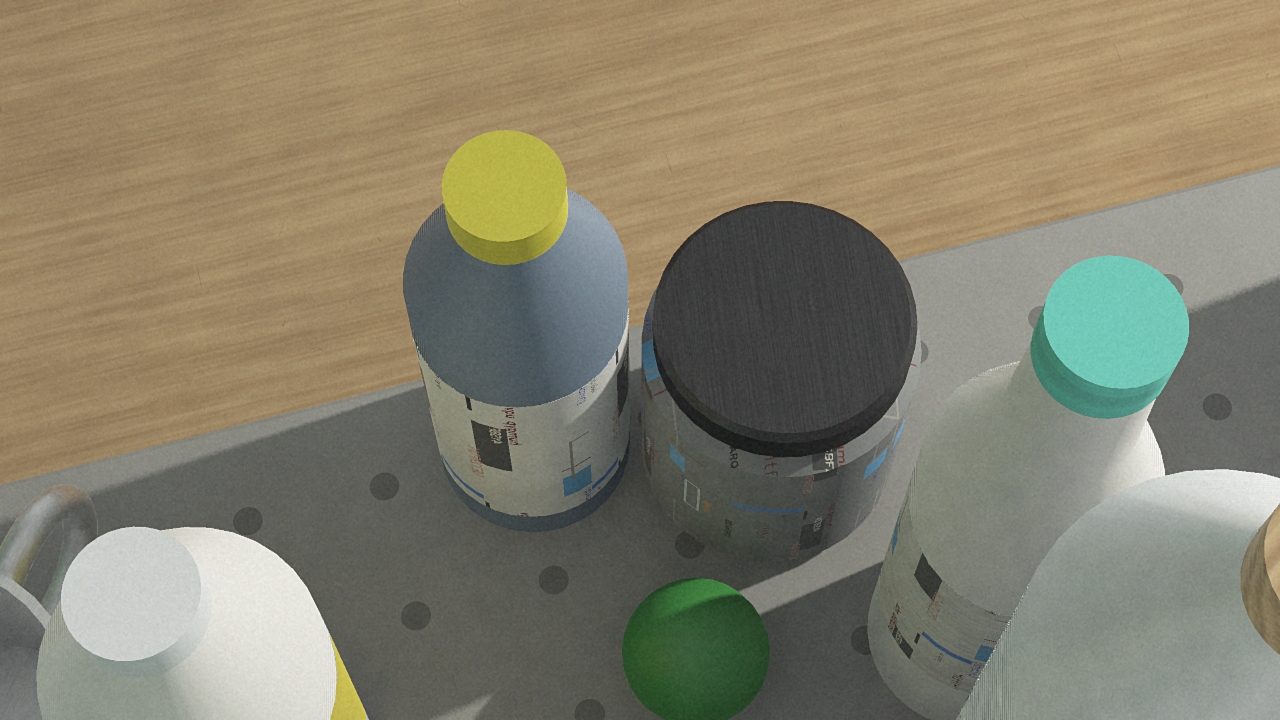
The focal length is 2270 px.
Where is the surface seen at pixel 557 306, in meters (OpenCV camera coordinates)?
(-0.021, -0.013, 0.568)

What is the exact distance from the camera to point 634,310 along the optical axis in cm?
157.2

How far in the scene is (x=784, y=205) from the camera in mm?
623

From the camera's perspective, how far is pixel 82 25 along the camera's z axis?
1.66 metres

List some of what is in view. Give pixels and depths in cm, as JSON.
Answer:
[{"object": "jar", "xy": [776, 379], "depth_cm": 60.3}]

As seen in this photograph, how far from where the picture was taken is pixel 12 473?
1.52 metres

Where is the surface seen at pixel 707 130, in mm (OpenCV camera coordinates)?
(48, -165, 1626)

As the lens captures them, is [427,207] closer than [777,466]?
No

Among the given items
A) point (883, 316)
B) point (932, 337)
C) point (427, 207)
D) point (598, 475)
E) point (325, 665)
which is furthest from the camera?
point (427, 207)

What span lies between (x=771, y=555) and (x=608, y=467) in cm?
5.6

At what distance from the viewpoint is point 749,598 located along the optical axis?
68.5cm

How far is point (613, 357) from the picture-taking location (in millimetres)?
603

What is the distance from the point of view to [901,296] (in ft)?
2.01

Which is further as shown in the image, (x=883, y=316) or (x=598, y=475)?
(x=598, y=475)

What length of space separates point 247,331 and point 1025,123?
1.877 ft

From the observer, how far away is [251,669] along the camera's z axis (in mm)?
516

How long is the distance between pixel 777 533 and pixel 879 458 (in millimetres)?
43

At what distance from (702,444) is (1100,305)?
17.0 centimetres
